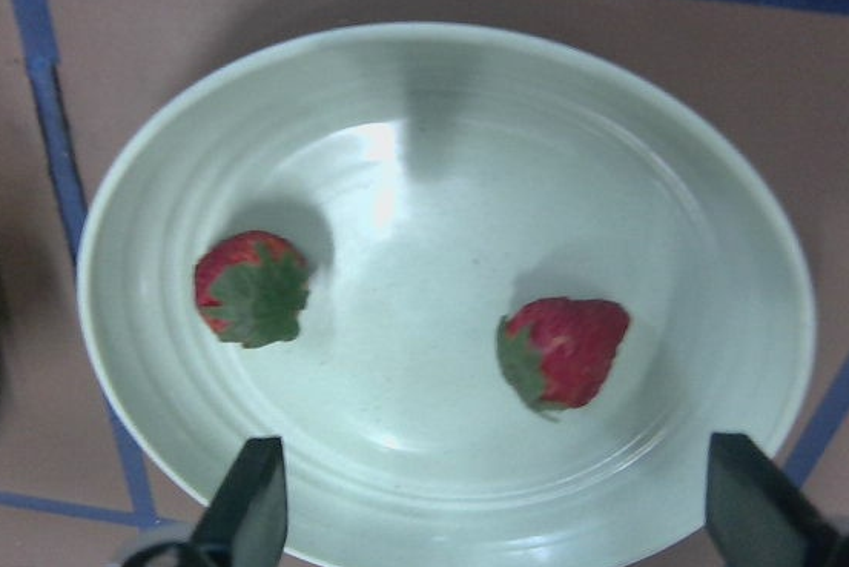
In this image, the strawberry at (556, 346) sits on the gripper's right.
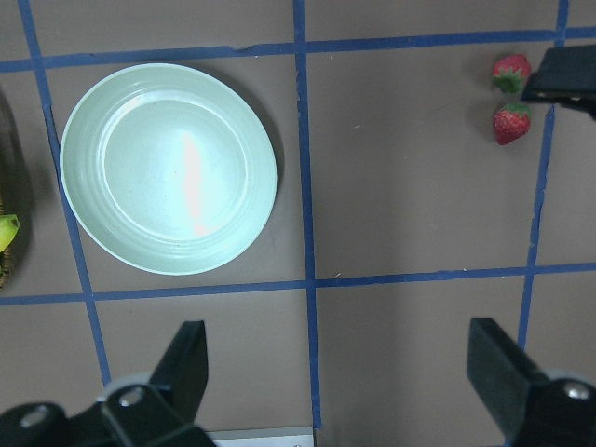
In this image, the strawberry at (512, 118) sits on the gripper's right.
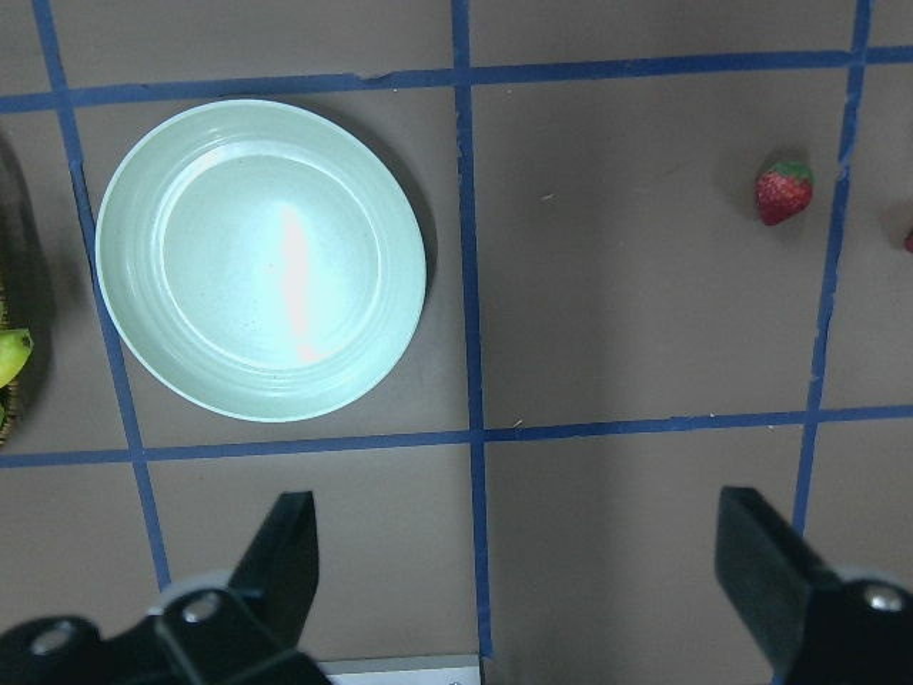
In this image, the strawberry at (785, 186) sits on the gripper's right.
